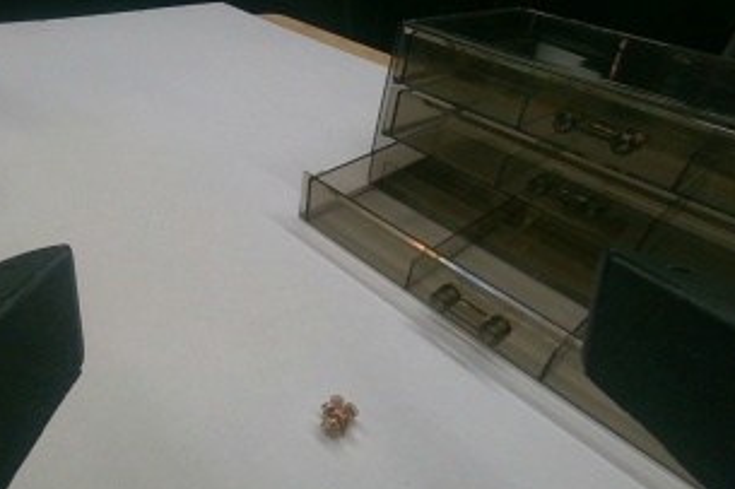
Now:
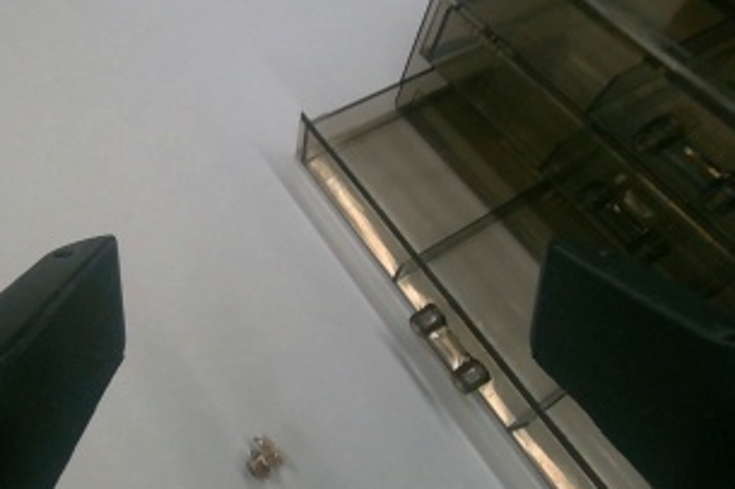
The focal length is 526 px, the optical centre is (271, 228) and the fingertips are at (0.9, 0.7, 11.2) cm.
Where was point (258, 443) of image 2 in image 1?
[327, 404]
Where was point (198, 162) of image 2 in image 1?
[219, 225]
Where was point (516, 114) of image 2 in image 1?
[467, 152]
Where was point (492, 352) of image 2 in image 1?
[511, 298]
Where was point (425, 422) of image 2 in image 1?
[469, 384]
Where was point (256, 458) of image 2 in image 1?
[331, 414]
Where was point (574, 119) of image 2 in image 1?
[511, 132]
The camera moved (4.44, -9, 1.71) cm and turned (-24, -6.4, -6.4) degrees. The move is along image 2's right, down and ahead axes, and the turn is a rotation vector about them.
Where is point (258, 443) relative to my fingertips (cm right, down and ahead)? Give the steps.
Match in image 1: (327, 404)
Lens distortion: small
With the camera's turn undone = (327, 404) rotated by (24, 6.4, 6.4) degrees = (376, 187)
Parallax in y = 187 - 443 = -256 px
Pixels from centre = 187 - 228 = -41 px
Depth = (focal length · move down - pixels from centre · move ahead) / parallax = (526 · (-9) - (-41) · 1.71) / (-256) = (-4734 - (-70.11)) / (-256) = -4663.89 / (-256) = 18.2 cm
Right of the camera = (x - centre x) · depth / focal length = (258 - 271) · 18.2 / 526 = -0.4 cm
Down from the camera = (y - centre y) · depth / focal length = (443 - 228) · 18.2 / 526 = 7.4 cm
From the fingertips = (right, down, depth) - fingertips = (-0.4, 7.4, 18.2) - (0.9, 0.7, 11.2) = (-1.3, 6.7, 7.0) cm
If I closed now, would that point be between the fingertips? no
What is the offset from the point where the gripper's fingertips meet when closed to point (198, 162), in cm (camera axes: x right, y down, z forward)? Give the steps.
Match in image 1: (219, 225)
Lens distortion: small
With the camera's turn undone = (219, 225) rotated by (24, 6.4, 6.4) degrees = (290, -12)
Parallax in y = -12 - 162 = -174 px
Pixels from centre = -12 - 228 = -240 px
Depth = (focal length · move down - pixels from centre · move ahead) / parallax = (526 · (-9) - (-240) · 1.71) / (-174) = (-4734 - (-410.4)) / (-174) = -4323.6 / (-174) = 24.8 cm
Right of the camera = (x - centre x) · depth / focal length = (198 - 271) · 24.8 / 526 = -3.4 cm
Down from the camera = (y - centre y) · depth / focal length = (162 - 228) · 24.8 / 526 = -3.1 cm
From the fingertips = (right, down, depth) - fingertips = (-3.4, -3.1, 24.8) - (0.9, 0.7, 11.2) = (-4.3, -3.8, 13.6) cm
If I closed now, would that point be between the fingertips? no
